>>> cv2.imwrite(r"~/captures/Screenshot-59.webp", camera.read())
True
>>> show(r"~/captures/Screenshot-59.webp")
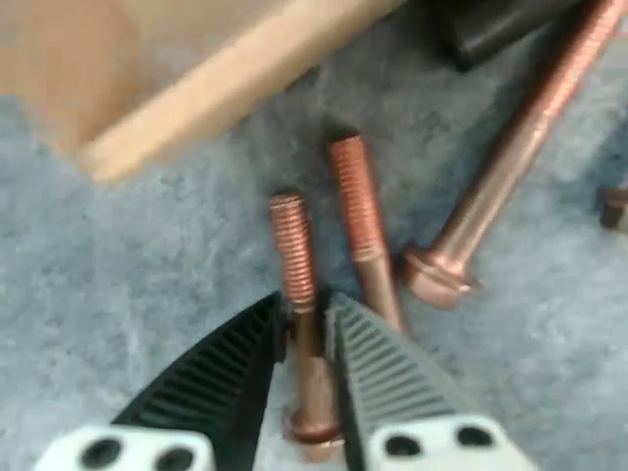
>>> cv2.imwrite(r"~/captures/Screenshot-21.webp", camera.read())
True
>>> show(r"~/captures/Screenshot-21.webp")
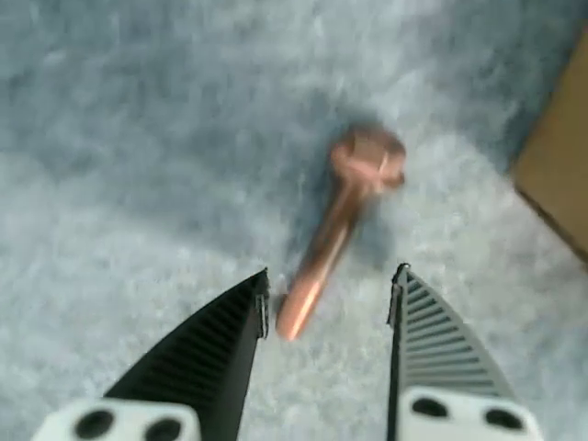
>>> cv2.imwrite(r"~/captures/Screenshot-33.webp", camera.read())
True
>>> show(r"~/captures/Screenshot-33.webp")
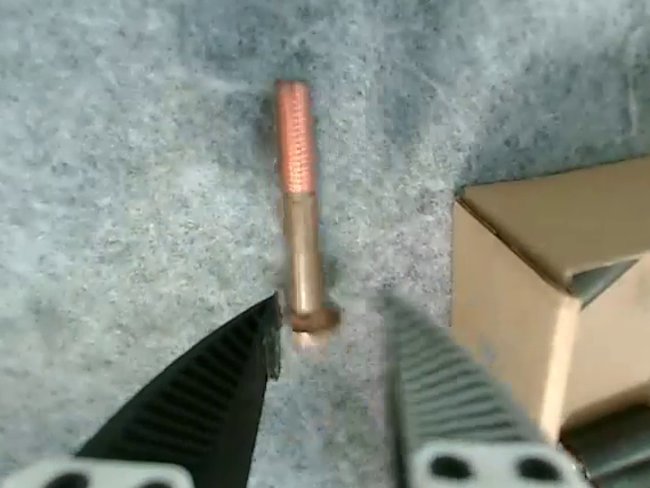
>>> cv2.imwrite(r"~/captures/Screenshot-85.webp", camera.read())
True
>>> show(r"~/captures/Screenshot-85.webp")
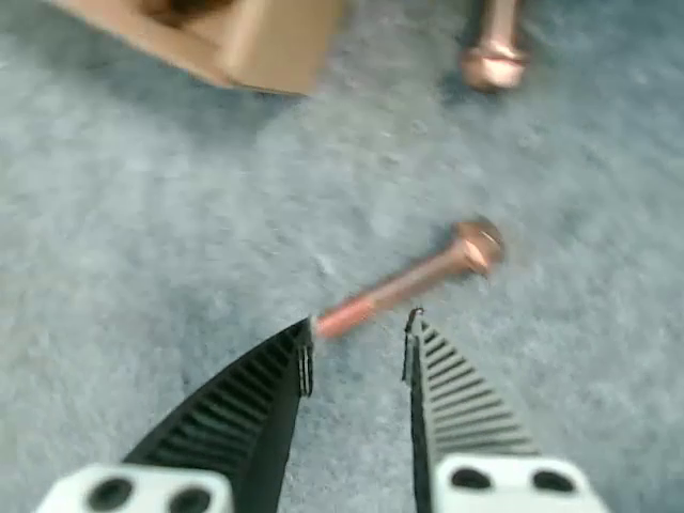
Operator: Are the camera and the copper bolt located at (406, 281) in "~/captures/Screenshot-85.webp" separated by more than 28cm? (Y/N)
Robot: N
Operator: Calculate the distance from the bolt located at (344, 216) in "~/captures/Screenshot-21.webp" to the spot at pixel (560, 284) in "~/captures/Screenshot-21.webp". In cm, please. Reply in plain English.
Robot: About 7.4cm.
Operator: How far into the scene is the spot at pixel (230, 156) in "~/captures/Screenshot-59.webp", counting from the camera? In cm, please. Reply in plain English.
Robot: Maybe 11.3cm.
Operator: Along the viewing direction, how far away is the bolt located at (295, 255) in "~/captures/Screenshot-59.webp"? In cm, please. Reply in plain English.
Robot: It's about 12.0cm away.
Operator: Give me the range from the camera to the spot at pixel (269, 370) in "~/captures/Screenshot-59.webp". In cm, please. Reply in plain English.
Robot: Depth: 11.4cm.
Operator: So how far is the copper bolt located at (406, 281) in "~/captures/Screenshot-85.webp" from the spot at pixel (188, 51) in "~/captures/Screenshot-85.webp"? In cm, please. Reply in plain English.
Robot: The distance is about 10.2cm.
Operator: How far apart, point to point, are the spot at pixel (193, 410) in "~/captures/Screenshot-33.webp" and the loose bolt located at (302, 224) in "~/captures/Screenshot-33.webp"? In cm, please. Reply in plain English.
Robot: Roughly 6.8cm.
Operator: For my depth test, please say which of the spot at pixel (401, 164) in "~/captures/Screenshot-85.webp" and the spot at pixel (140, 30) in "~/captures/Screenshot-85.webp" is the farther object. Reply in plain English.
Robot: My answer is the spot at pixel (401, 164) in "~/captures/Screenshot-85.webp".
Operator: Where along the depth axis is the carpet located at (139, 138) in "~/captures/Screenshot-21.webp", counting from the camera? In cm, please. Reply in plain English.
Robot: It's roughly 11.4cm from the lens.
